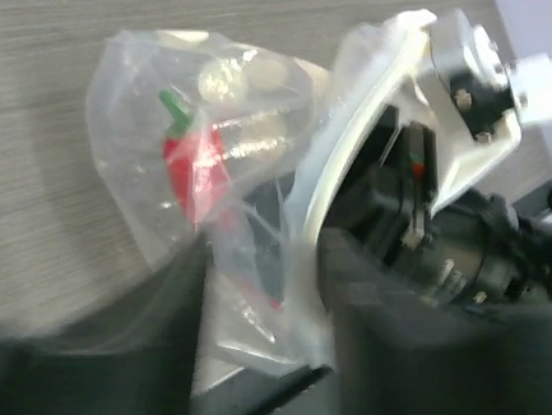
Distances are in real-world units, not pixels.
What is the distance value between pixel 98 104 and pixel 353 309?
0.31m

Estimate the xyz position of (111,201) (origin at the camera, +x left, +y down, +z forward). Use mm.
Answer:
(115, -5, 353)

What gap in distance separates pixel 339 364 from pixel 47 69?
1.015ft

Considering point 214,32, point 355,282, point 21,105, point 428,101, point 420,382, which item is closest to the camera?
point 420,382

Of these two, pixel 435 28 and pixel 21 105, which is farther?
pixel 21 105

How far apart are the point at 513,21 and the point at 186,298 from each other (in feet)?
2.66

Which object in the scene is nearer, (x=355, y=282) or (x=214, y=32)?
(x=355, y=282)

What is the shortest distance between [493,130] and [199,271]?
0.14m

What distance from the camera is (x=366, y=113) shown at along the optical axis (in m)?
0.16

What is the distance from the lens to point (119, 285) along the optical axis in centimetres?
34.8

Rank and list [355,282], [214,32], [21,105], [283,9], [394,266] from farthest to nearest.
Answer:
[283,9]
[214,32]
[21,105]
[394,266]
[355,282]

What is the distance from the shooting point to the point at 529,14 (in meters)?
0.72

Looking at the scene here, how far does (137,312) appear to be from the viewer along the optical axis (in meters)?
0.09

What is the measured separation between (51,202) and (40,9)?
13.7cm

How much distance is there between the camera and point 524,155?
0.70 metres

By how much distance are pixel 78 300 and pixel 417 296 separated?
0.944ft

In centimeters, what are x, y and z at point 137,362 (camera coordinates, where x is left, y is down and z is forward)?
(1.7, 1.9, 6.3)

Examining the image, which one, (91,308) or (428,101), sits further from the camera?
(91,308)

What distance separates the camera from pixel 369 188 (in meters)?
0.21

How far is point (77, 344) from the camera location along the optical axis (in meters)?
0.07

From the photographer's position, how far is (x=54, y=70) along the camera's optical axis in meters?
0.34

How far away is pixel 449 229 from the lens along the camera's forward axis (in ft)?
0.78

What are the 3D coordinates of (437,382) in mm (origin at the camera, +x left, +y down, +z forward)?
(-16, 17, 51)
